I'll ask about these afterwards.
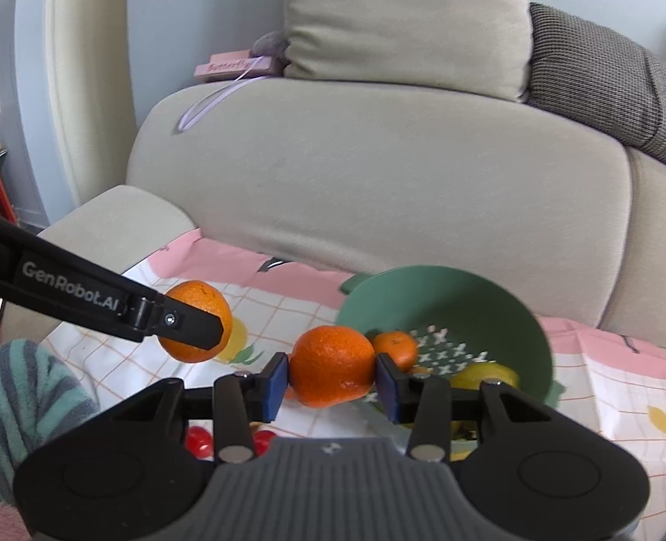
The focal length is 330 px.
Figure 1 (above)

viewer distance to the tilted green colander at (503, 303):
30.6 centimeters
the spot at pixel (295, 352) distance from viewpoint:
14.4 centimeters
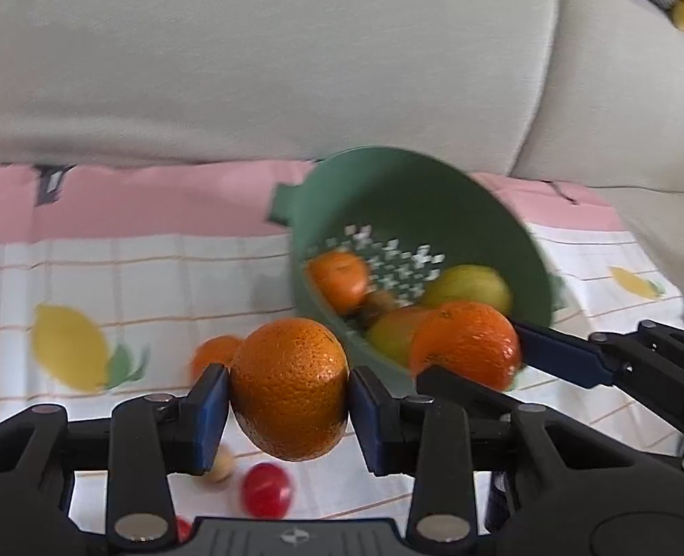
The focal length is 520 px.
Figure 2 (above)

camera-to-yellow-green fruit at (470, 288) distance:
35.9 centimeters
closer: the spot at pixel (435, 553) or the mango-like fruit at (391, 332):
the spot at pixel (435, 553)
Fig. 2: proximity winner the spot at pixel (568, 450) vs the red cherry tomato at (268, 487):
the spot at pixel (568, 450)
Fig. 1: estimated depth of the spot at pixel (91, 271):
7.1 centimeters
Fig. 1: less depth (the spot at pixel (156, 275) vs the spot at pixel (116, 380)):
the spot at pixel (116, 380)
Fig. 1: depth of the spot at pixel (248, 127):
50.6 centimeters
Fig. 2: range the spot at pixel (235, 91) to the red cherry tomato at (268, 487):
33.7 centimeters
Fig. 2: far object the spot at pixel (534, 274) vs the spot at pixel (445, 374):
the spot at pixel (534, 274)
